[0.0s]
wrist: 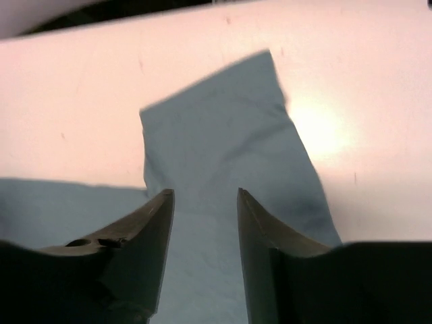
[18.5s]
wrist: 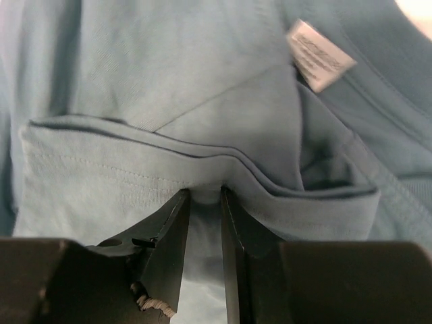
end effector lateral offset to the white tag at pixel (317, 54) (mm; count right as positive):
48
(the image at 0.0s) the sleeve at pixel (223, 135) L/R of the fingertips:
right
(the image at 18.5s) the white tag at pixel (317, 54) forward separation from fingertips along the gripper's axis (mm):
22
